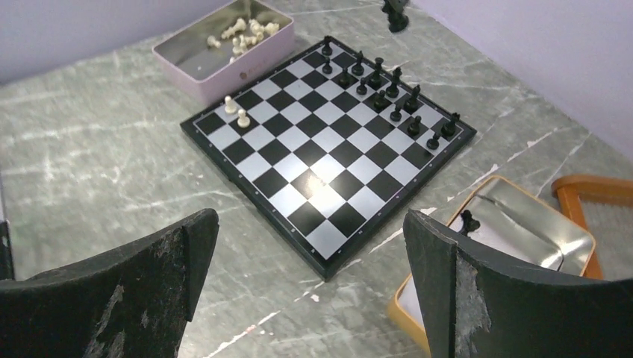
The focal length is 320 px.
Question: Could you work out how far sideways the hand must move to line up with the board @ 326,163 in centimetres?
Answer: 1.0 cm right.

Question: Forward gap along the tool axis between gripper tips and the pink tin @ 198,70?
A) 25.9 cm
B) 37.1 cm
Answer: B) 37.1 cm

Question: What is the depth gap between the gripper fingertips and the board @ 326,163, along the approach direction only?
A) 8.7 cm
B) 18.8 cm
C) 4.1 cm
Answer: B) 18.8 cm

Question: What direction, left or right, puts the gripper in line with the pink tin @ 198,70?
A) left
B) right
Answer: A) left

